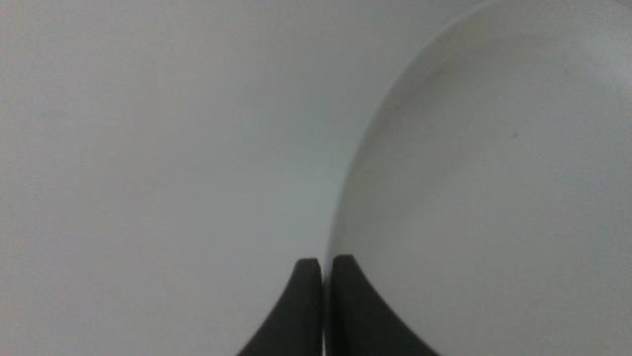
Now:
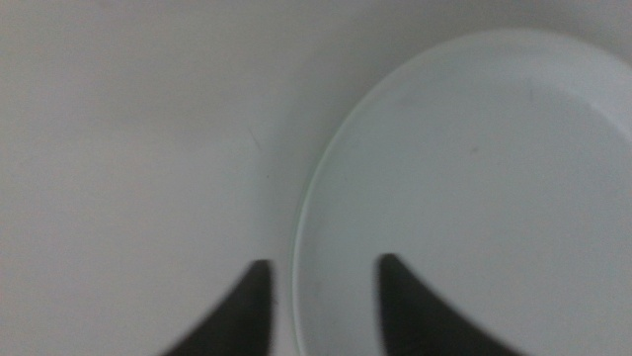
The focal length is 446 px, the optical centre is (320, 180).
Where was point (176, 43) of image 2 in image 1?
[294, 129]
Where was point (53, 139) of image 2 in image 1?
[223, 193]
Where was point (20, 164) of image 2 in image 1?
[204, 208]
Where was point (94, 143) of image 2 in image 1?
[247, 195]
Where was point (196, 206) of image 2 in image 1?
[308, 233]
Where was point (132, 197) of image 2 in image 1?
[270, 228]
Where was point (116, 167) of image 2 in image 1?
[260, 209]
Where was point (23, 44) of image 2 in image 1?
[203, 134]
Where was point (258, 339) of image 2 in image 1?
on the gripper
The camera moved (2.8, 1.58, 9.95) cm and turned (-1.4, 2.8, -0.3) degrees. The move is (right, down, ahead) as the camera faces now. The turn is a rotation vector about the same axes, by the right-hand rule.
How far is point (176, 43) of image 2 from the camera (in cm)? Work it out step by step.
In image 1: (294, 129)
Lens distortion: small
Corrected for the turn = (294, 129) rotated by (1.4, -2.8, 0.3) degrees = (272, 118)
Shift in x = 272 - 176 = 96 px
Pixels from centre = 272 - 320 = -48 px
Depth = (focal length * move right - pixels from centre * move ahead) / shift = (446 * 2.8 - (-48) * 9.95) / 96 = (1248.8 - (-477.6)) / 96 = 1726.4 / 96 = 18.0 cm
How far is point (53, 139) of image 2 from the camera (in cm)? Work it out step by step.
In image 1: (223, 193)
Lens distortion: small
Corrected for the turn = (223, 193) rotated by (1.4, -2.8, 0.3) degrees = (200, 182)
Shift in x = 200 - 53 = 147 px
Pixels from centre = 200 - 320 = -120 px
Depth = (focal length * move right - pixels from centre * move ahead) / shift = (446 * 2.8 - (-120) * 9.95) / 147 = (1248.8 - (-1194)) / 147 = 2442.8 / 147 = 16.6 cm
